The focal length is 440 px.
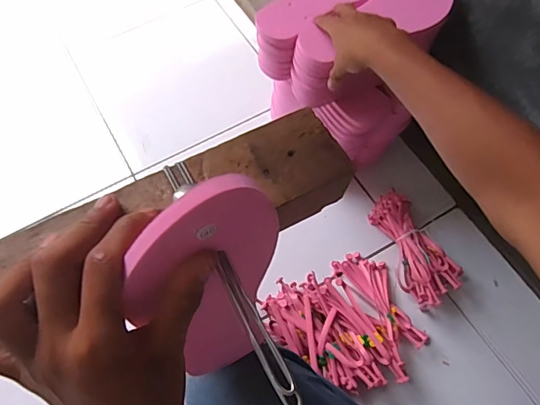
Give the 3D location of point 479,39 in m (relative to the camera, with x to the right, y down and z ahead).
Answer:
(0.312, -0.244, 0.694)

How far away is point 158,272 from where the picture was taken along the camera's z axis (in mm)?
212

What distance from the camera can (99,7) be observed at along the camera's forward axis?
1.144 m

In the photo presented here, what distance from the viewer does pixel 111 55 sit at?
1061 mm

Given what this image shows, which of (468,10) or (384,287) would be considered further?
(384,287)

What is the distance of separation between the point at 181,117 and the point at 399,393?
0.698 meters

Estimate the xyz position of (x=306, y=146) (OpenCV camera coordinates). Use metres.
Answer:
(0.021, -0.034, 0.275)

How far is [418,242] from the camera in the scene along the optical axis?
0.795 meters

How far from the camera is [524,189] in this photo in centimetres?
35.2

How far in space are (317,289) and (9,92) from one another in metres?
0.855

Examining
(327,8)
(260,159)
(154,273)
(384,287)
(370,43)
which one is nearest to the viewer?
(154,273)

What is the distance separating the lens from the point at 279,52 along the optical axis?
68.0 cm

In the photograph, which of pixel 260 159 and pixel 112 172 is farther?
pixel 112 172

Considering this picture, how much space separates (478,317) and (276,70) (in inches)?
21.69

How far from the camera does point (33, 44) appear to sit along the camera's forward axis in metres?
1.078

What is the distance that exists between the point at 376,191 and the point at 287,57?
1.109 feet

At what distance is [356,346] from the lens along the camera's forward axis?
2.312ft

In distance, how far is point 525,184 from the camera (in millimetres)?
352

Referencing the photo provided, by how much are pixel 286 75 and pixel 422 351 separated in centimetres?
51.2

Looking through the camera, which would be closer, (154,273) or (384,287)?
(154,273)

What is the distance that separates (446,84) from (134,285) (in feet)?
1.116

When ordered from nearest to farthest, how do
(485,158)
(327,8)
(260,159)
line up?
(260,159)
(485,158)
(327,8)

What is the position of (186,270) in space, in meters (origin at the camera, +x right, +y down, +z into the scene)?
(-0.043, 0.035, 0.218)
